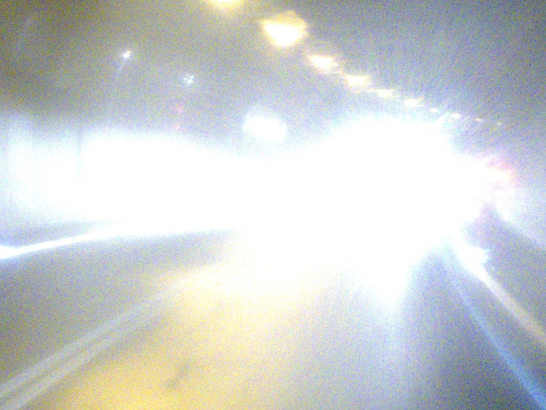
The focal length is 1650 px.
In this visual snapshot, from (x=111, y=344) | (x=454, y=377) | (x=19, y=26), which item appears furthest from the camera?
(x=19, y=26)

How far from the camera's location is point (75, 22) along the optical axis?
1402 inches

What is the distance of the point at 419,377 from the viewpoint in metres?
12.0

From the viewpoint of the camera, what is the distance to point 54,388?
37.8 ft

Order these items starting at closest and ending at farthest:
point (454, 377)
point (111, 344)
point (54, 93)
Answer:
point (454, 377) → point (111, 344) → point (54, 93)

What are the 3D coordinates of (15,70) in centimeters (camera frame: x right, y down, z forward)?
(-507, -262, 3258)

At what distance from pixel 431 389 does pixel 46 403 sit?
8.69 ft

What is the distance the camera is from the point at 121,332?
50.1 ft

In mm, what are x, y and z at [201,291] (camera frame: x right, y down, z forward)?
(-870, 1041, 20027)

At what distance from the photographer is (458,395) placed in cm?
1105

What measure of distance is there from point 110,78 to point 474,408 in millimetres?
31121

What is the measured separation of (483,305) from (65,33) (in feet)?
62.5

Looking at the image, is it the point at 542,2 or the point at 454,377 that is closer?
the point at 454,377

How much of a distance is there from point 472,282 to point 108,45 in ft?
64.9

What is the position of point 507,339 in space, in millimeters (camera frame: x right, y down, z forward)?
(2090, 1189, 14610)

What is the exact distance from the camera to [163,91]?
1901 inches

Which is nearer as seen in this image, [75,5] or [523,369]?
[523,369]

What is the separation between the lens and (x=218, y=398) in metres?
11.0

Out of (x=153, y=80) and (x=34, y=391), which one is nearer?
(x=34, y=391)

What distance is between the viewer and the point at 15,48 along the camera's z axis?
32.1 m

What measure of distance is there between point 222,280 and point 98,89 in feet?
60.8

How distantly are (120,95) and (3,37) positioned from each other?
38.2 feet

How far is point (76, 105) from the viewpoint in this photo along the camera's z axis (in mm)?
36716
